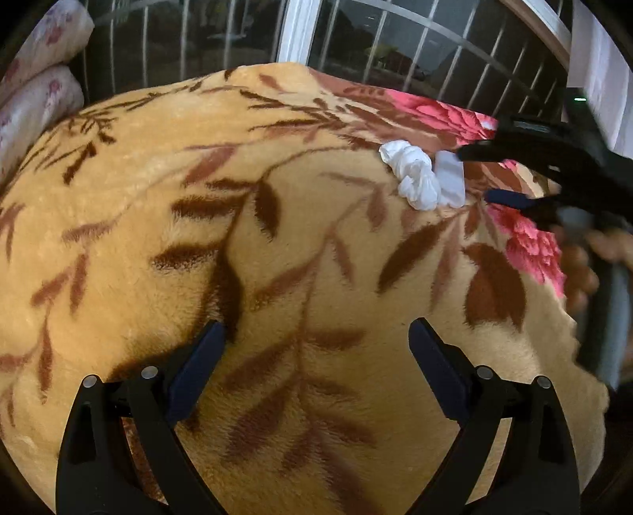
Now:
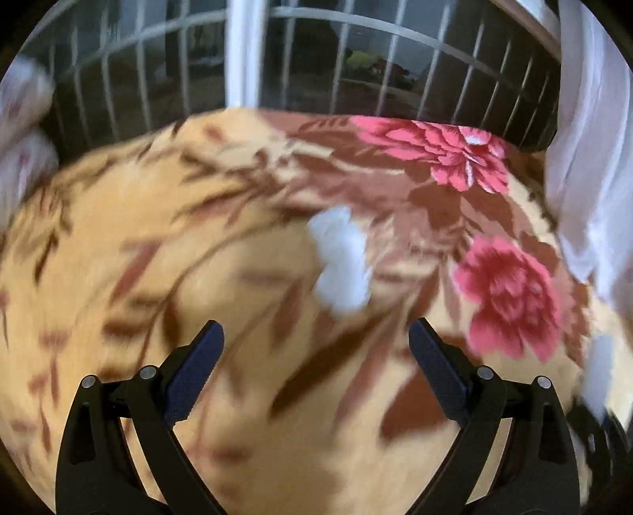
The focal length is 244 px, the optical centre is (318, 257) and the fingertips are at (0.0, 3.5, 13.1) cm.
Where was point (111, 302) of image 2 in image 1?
[184, 185]
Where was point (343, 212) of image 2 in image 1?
[408, 144]
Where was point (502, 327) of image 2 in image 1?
[527, 256]
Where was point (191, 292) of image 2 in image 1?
[284, 180]
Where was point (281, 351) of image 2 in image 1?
[380, 231]
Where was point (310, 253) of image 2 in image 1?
[386, 168]
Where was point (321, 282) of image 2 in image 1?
[400, 188]
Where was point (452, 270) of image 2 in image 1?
[486, 207]
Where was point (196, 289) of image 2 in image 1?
[289, 179]
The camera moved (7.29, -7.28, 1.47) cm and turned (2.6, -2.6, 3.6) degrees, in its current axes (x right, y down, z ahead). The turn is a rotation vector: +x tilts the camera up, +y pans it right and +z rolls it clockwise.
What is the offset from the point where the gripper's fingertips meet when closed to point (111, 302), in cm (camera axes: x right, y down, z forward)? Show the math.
Match in image 1: (184, 185)
Lens distortion: too large to triangulate
Depth: about 13.8 cm
Right of the camera: about -16.3 cm
Down from the camera: about 3.6 cm
Offset = (right, down, depth) - fingertips = (-16.3, 3.6, 13.8) - (0.0, 3.5, 13.1) = (-16.3, 0.1, 0.7) cm
If I closed now, would that point be between the fingertips? no
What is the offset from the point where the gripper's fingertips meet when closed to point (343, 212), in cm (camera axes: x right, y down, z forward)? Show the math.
Match in image 1: (408, 144)
Lens distortion: too large to triangulate
Depth: about 20.0 cm
Right of the camera = (x - centre x) * depth / focal length = (343 - 318) * 20.0 / 244 = 2.0 cm
Down from the camera = (y - centre y) * depth / focal length = (212 - 257) * 20.0 / 244 = -3.7 cm
Offset = (right, down, depth) - fingertips = (2.0, -3.7, 20.0) - (0.0, 3.5, 13.1) = (2.0, -7.2, 6.9) cm
If I closed now, would that point be between the fingertips? no
